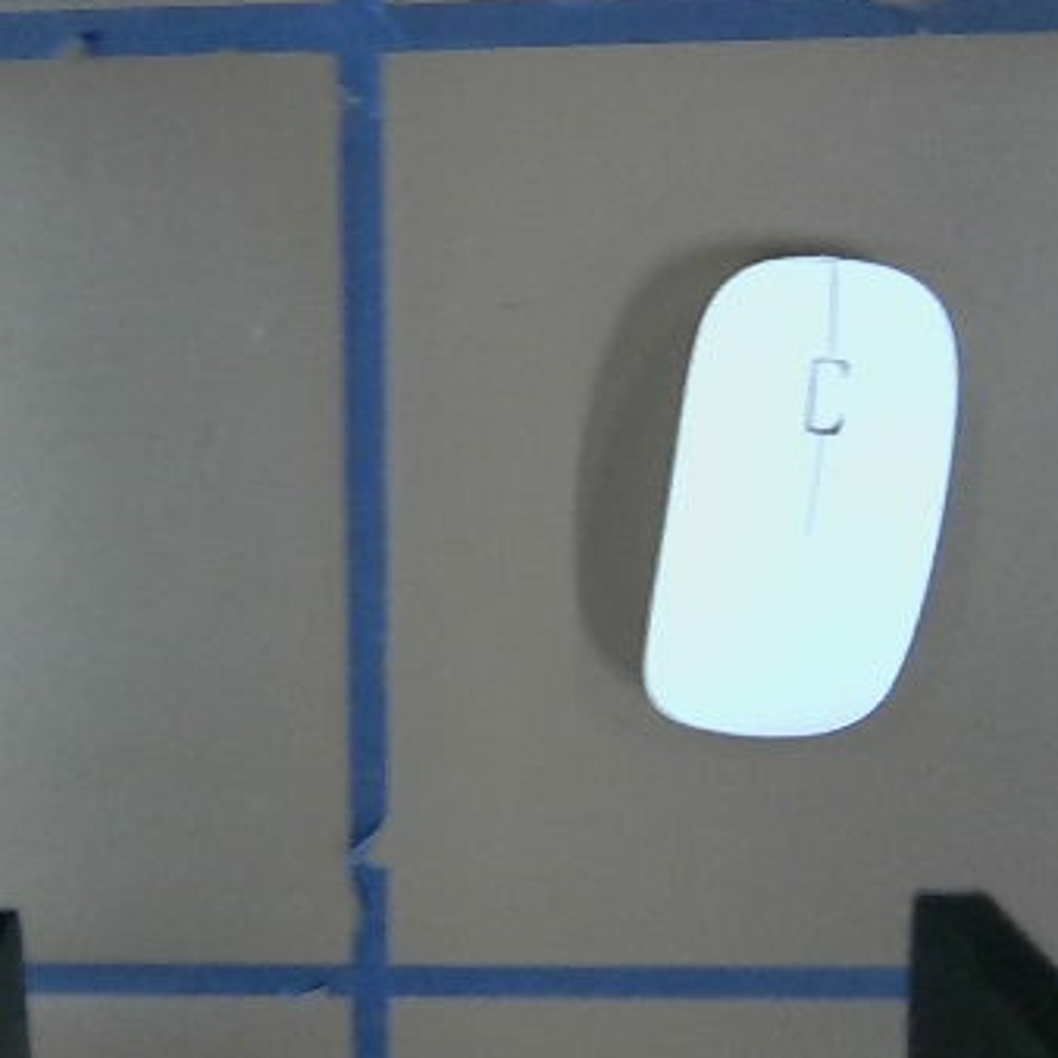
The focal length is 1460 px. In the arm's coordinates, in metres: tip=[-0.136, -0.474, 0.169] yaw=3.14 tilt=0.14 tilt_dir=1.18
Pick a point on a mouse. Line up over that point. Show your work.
Mouse: at (815, 449)
Where the gripper would land: (442, 476)
Error right in the picture ≈ 0.078 m
Error up in the picture ≈ 0.012 m
Picture right, in the arm's axes = (cos(yaw), sin(yaw)) = (cos(3.14), sin(3.14)) = (-1.000, 0.002)
Picture up, in the arm's axes = (-sin(yaw), cos(yaw)) = (-0.002, -1.000)
Move = error right × picture right + error up × picture up = 0.078 × (-1.000, 0.002) + 0.012 × (-0.002, -1.000) = (-0.078, -0.012) m
Goal = tip + move = (-0.136, -0.474) + (-0.078, -0.012) = (-0.214, -0.486) m
Distance to move = √((-0.078)² + (-0.012)²) = 0.079 m
Lined up to begin with (within 0.02 m)? 0.079 ≥ 0.02, so no
